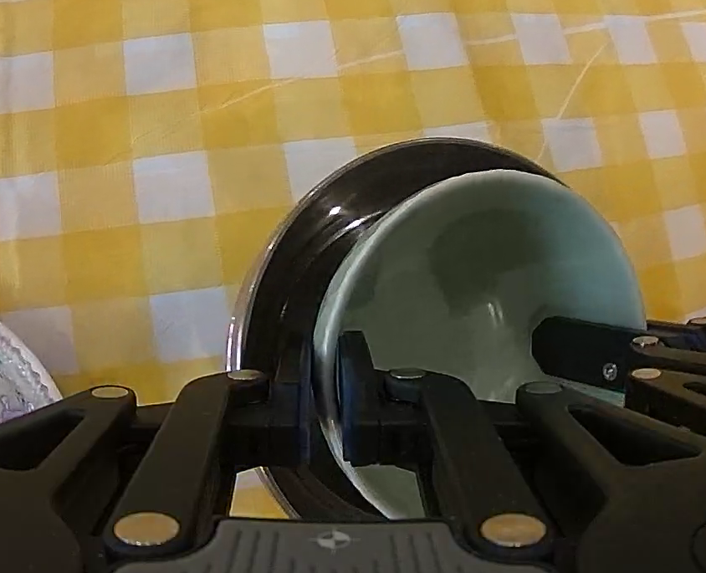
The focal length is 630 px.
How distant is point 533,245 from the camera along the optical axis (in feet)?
0.557

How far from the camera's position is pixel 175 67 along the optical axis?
243mm

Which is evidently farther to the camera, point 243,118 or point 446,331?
point 243,118

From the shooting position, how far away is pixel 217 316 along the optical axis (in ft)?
0.783

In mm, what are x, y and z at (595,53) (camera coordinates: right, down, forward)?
(129, -119, 295)

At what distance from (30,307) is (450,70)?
0.209 meters

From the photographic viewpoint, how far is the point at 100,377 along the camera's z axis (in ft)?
0.741

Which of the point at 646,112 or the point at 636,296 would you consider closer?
the point at 636,296

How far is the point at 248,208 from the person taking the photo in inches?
9.67

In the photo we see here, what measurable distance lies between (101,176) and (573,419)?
20.6 cm

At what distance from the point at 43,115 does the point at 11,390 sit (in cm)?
11.2

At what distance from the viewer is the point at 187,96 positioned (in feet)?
0.798

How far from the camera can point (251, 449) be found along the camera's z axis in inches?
3.94

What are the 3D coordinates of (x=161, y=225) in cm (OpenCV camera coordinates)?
(-7.5, -2.3, 23.7)

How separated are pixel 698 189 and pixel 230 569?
32.7 cm

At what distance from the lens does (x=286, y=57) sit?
255mm

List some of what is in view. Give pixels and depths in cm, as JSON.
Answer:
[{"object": "celadon bowl", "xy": [463, 268], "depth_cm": 17.4}, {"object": "black plate", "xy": [283, 302], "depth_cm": 14.6}]

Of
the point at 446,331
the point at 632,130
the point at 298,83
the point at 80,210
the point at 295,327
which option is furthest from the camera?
the point at 632,130
